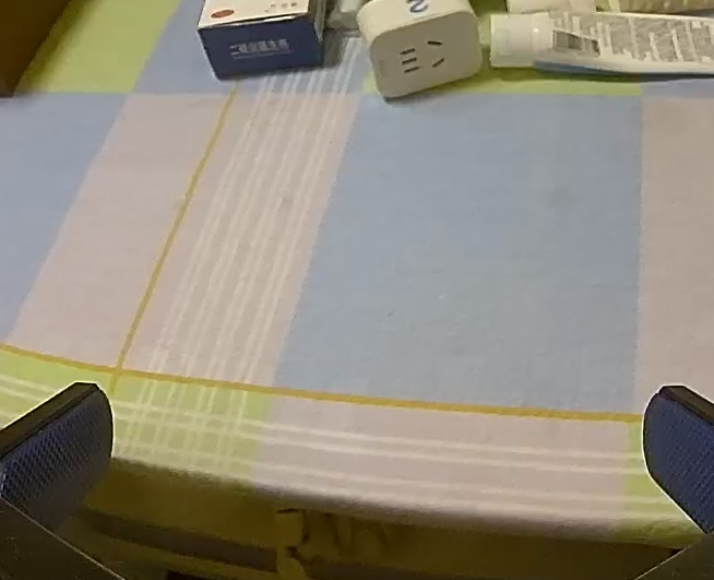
Question: Given point (118, 360) and point (623, 487), return the one farther from the camera.
Answer: point (118, 360)

Question: Given point (428, 457) and point (366, 102), return the one farther from the camera.
Answer: point (366, 102)

Question: Tell me the distance from the viewpoint to point (688, 54). Roughly is fine.
Answer: 39 centimetres

